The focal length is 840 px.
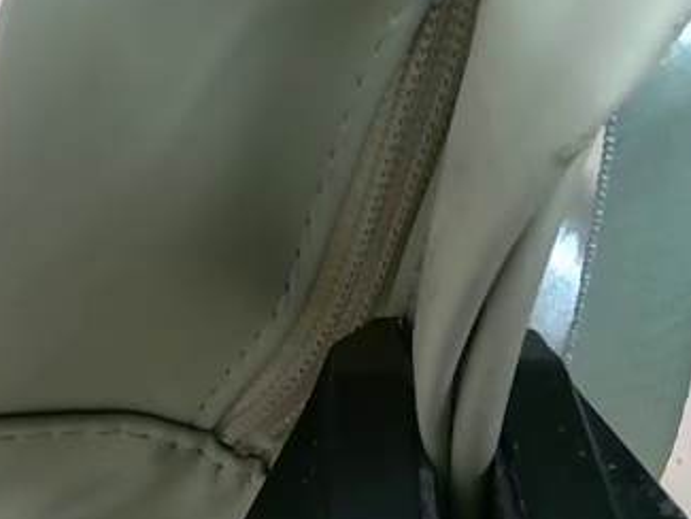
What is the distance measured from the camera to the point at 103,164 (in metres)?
0.08

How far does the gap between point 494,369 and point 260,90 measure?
0.116ft

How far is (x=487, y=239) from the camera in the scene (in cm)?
6.5

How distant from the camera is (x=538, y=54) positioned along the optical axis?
0.07m

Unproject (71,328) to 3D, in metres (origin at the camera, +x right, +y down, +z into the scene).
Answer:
(-0.030, 0.008, 0.091)

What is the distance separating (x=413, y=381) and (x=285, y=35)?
1.33 inches

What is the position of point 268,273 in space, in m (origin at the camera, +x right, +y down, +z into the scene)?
(-0.008, 0.002, 0.092)

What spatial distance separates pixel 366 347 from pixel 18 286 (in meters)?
0.04

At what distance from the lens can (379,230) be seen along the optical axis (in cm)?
8.7

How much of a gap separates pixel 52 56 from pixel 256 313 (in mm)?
34

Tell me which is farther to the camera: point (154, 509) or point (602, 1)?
point (154, 509)

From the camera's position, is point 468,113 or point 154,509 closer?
point 468,113

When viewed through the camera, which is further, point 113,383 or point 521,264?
point 113,383

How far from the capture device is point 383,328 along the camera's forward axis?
0.08 m

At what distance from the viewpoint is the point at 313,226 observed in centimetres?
8.9

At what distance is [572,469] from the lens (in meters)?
0.06

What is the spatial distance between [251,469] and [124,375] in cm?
1.9

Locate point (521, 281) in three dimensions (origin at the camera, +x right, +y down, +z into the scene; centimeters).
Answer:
(1.4, 0.2, 6.6)

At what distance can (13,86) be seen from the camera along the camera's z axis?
0.253 feet

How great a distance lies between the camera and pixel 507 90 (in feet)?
0.22
